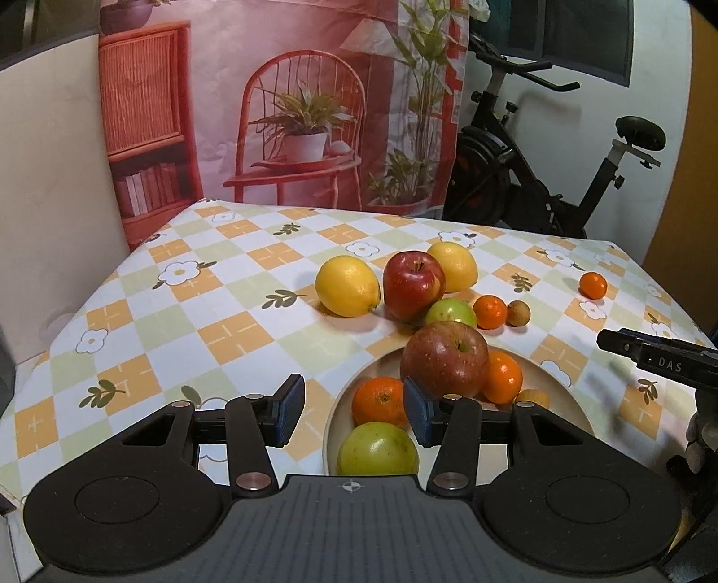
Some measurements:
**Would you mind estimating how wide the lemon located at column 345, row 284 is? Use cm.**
5.6

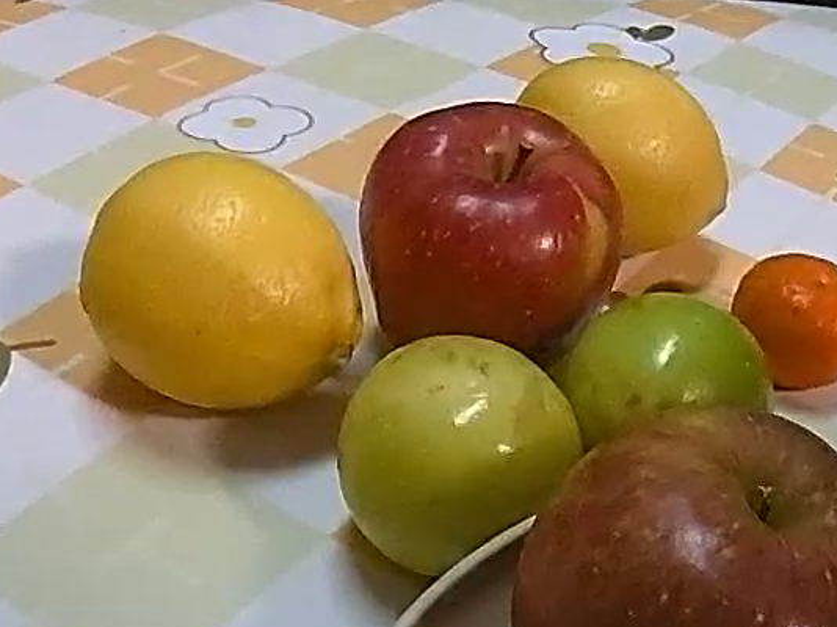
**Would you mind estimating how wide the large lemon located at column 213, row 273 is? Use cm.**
5.5

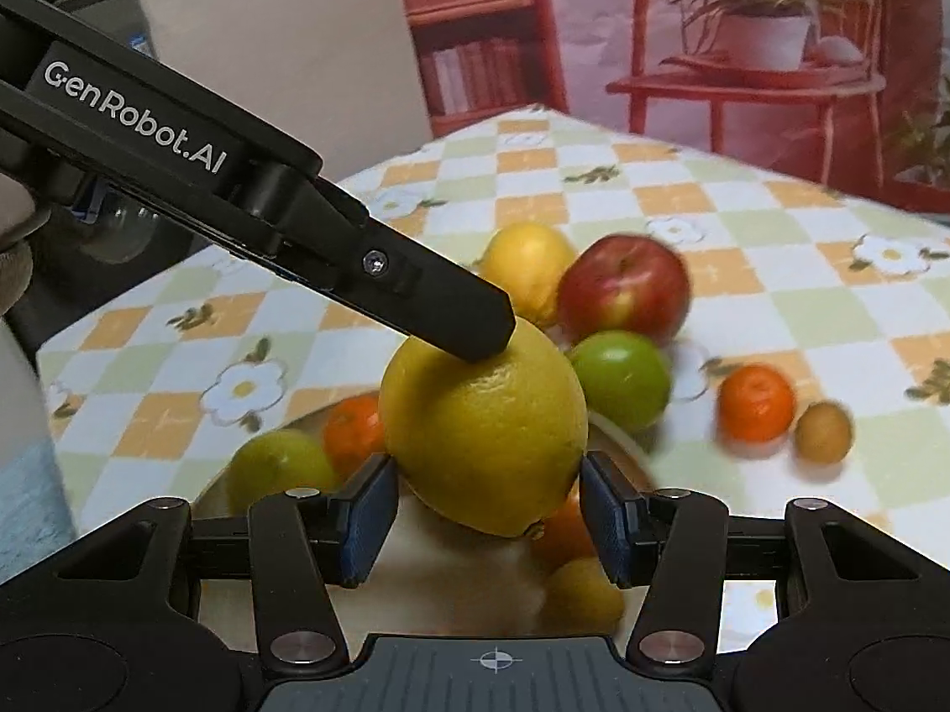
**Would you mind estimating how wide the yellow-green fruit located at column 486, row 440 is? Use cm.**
4.7

